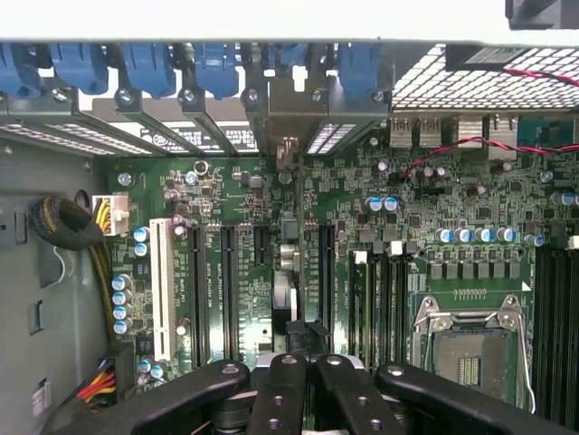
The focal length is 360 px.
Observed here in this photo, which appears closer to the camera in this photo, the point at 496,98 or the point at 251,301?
the point at 496,98

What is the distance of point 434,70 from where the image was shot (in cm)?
13.3

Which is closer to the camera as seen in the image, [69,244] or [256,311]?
[69,244]

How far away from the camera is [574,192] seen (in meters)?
0.232

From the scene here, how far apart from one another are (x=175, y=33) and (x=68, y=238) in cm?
12.9

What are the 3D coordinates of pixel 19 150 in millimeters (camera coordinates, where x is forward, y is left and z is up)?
(154, 118, 31)

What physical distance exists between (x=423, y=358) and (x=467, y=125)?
0.148 meters

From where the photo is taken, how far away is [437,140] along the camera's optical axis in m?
0.211

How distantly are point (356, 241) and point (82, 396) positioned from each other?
0.174 metres

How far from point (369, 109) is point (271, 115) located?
0.105ft

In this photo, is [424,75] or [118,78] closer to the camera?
[118,78]

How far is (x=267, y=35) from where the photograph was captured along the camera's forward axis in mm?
74

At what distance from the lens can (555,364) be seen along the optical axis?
235mm

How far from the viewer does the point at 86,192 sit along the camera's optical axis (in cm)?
20.8

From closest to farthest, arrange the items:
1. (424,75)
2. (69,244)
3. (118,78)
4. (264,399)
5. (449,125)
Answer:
(264,399) → (118,78) → (424,75) → (69,244) → (449,125)

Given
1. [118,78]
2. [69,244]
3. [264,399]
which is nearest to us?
[264,399]

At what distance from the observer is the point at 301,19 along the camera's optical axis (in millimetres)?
73

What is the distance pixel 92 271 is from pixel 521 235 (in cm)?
27.3

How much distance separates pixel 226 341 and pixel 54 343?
94 mm

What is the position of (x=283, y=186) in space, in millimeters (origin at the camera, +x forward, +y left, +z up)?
(225, 3, 22)

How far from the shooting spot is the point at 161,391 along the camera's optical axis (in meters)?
0.089

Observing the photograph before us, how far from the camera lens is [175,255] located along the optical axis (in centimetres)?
22.3

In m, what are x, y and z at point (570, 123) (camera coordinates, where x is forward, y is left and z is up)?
(0.207, -0.166, 0.058)
